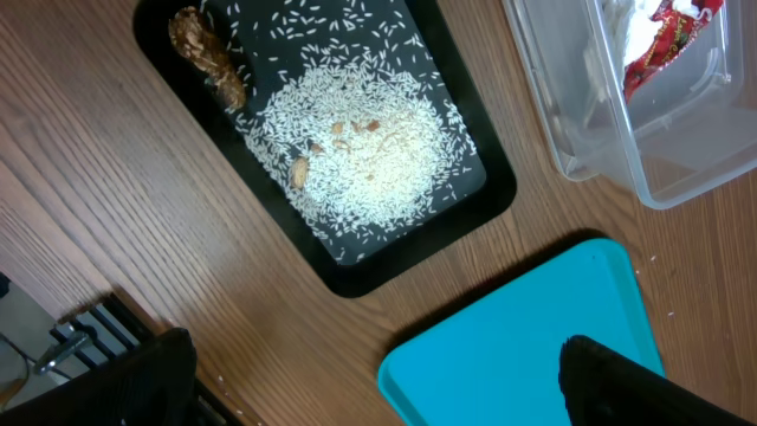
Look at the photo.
Q: Current distance from fingertips to the black tray at (x=350, y=282)? Reply in plain English.
A: The gap between the jaw tips and the black tray at (x=350, y=282) is about 27.1 cm.
Q: Current distance from fingertips to the teal tray at (x=471, y=374)? Reply in plain English.
A: The gap between the jaw tips and the teal tray at (x=471, y=374) is about 40.3 cm.
